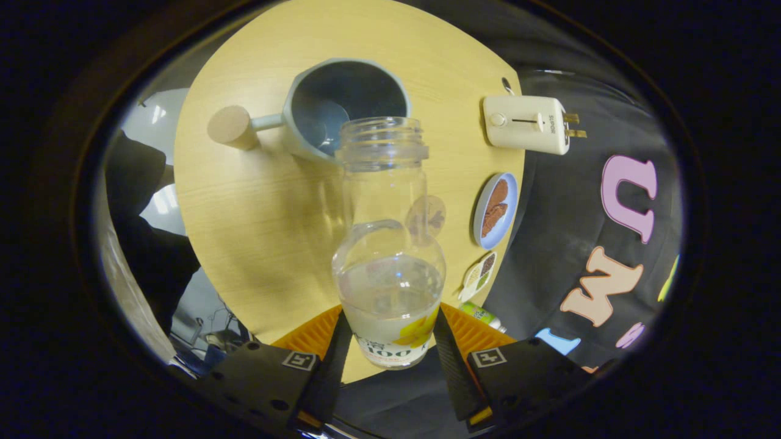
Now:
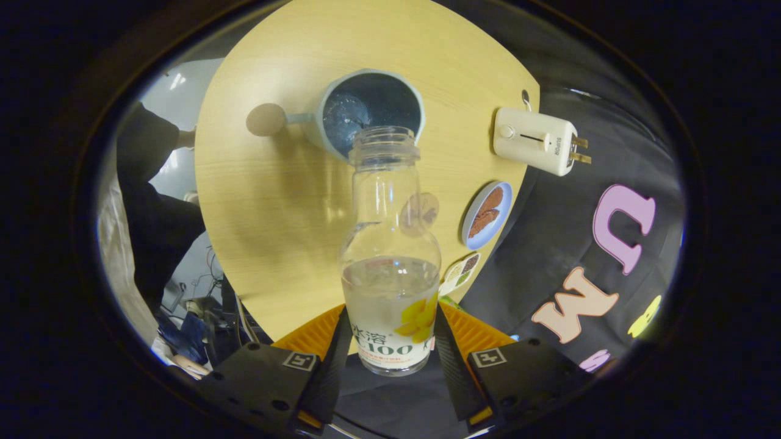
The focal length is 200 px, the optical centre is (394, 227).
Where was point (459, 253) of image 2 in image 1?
[475, 255]
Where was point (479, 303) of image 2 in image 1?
[503, 303]
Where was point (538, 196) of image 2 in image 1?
[541, 183]
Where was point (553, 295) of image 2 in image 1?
[578, 280]
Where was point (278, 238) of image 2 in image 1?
[278, 264]
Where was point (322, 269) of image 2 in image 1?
[332, 293]
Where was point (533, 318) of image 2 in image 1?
[562, 308]
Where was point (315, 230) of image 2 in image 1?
[317, 251]
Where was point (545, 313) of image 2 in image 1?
[573, 300]
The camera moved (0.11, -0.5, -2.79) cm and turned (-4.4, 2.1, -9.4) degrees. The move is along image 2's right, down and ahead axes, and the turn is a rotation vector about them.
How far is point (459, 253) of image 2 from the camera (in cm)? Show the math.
In image 1: (475, 255)
Lens distortion: small
With the camera's turn undone = (475, 255) rotated by (4.4, -2.1, 9.4) degrees = (462, 251)
Shift in x = 462 - 459 = 3 px, too small to triangulate
Estimated depth ≈ 51.9 cm
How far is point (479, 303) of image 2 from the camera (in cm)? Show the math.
In image 1: (503, 303)
Lens distortion: too large to triangulate
Estimated depth ≈ 84.3 cm
